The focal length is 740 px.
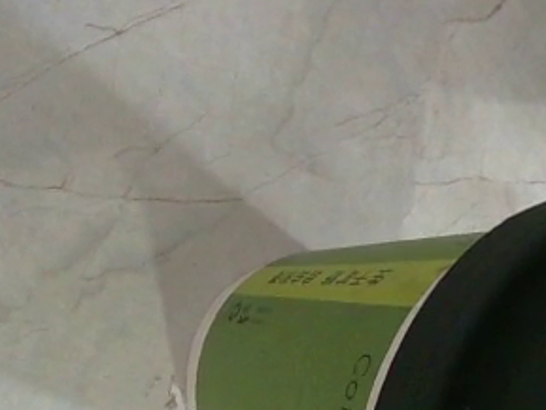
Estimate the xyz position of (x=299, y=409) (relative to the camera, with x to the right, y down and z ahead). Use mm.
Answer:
(5, 35, 128)

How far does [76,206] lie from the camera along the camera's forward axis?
18.0cm

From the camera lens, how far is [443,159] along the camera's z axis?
0.752ft

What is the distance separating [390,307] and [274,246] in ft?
0.281

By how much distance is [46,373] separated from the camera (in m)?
0.176

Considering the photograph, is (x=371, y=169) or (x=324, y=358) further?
(x=371, y=169)

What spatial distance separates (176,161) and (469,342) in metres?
0.107

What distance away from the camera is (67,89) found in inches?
7.07

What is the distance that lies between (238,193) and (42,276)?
0.173 ft

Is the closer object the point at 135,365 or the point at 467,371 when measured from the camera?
the point at 467,371

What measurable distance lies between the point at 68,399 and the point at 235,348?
43 millimetres

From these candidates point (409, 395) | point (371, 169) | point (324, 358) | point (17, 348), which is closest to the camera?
point (409, 395)

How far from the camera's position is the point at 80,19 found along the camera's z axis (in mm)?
181

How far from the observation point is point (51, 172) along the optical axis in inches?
7.00

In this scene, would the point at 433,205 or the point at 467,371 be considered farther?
the point at 433,205

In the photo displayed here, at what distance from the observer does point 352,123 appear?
0.214 metres

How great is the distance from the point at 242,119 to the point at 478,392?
0.117 metres

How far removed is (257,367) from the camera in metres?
0.150

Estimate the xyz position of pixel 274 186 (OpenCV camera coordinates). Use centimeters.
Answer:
(0.1, -0.5, 20.3)

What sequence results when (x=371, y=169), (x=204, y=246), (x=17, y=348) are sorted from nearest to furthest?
(x=17, y=348) → (x=204, y=246) → (x=371, y=169)

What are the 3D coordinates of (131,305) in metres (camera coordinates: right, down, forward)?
(-0.034, 0.024, 0.185)

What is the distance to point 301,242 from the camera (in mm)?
207
